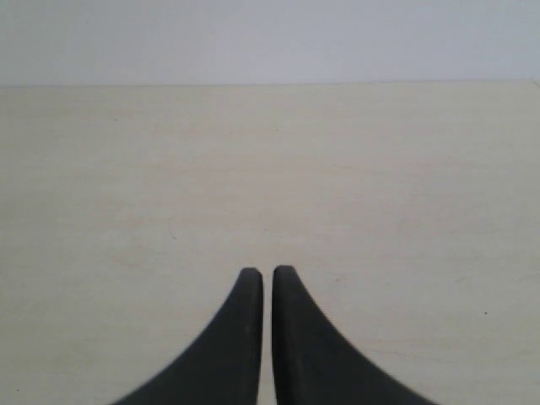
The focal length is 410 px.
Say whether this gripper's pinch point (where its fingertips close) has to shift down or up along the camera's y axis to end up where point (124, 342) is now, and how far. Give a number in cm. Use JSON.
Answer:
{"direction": "down", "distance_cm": 7.7}

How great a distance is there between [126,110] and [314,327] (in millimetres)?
567

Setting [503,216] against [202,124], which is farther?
[202,124]

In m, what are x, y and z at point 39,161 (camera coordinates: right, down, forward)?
(-0.266, -0.028, 0.486)

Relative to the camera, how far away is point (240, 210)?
0.403 metres

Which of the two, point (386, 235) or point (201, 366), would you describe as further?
point (386, 235)

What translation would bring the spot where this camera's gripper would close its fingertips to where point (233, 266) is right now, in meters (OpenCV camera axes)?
(-0.029, 0.035, 0.225)

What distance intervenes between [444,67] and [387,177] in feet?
0.935

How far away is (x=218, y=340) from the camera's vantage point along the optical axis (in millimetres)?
78

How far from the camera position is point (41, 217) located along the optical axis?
1.329ft

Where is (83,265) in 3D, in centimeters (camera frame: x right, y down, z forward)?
(-15.6, 6.7, 35.2)

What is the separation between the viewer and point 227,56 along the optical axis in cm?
62.8

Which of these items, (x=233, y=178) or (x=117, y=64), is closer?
(x=233, y=178)

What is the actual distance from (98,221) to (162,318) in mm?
139

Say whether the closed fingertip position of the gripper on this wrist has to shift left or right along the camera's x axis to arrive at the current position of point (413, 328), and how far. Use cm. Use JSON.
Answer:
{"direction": "right", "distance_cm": 10.2}

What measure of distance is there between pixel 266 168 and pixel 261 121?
113mm

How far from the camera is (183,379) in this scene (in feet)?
0.215

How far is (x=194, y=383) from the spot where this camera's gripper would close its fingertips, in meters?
0.057

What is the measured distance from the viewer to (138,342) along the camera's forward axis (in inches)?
11.48

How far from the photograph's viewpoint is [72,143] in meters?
0.518

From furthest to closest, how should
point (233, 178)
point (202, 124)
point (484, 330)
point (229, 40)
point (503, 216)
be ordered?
point (229, 40), point (202, 124), point (233, 178), point (503, 216), point (484, 330)

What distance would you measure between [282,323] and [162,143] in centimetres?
45.6

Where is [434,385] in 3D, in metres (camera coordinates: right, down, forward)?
(0.103, 0.124, 0.261)

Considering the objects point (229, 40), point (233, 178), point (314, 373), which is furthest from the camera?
point (229, 40)

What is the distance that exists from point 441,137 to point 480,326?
0.883 feet

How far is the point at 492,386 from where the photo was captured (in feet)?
0.850

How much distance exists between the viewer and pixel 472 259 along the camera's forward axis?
1.128ft
